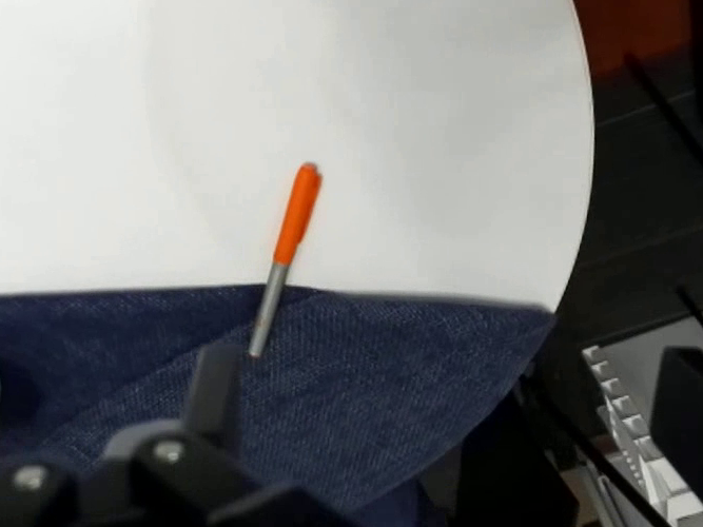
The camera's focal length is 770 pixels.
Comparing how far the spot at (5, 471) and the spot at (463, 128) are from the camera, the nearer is the spot at (5, 471).
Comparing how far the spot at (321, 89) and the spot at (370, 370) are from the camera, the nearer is the spot at (321, 89).
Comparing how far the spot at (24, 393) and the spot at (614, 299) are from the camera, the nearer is the spot at (24, 393).
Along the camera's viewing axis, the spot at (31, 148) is 42.3 cm out.
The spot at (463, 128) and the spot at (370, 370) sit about 18.2 cm from each other.
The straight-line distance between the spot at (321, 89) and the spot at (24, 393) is 27.5 cm.
